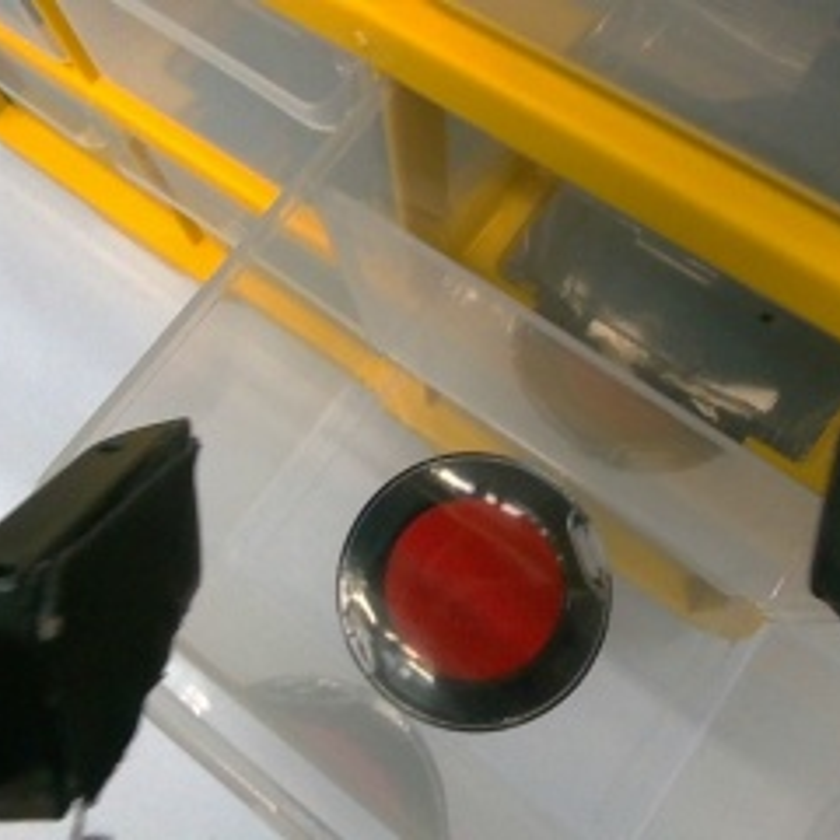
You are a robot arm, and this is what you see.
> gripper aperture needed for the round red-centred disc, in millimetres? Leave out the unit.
39
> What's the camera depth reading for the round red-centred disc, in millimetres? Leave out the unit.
171
